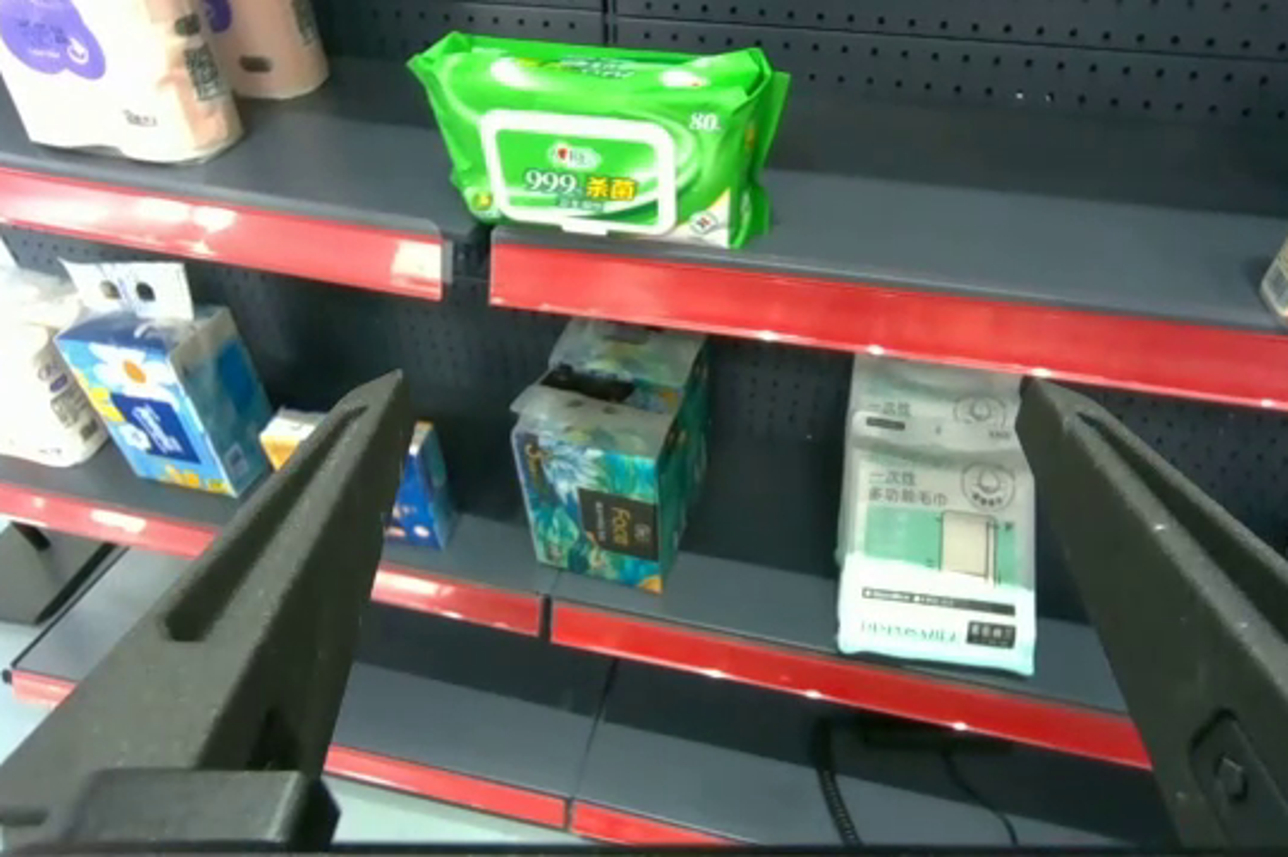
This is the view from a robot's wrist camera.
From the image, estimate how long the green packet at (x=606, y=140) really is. 187 millimeters, roughly.
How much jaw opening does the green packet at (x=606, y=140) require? My estimate is 102 millimeters.
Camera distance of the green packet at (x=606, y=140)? Estimated at 427 millimeters.
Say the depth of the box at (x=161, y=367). I'd say 707 millimeters.
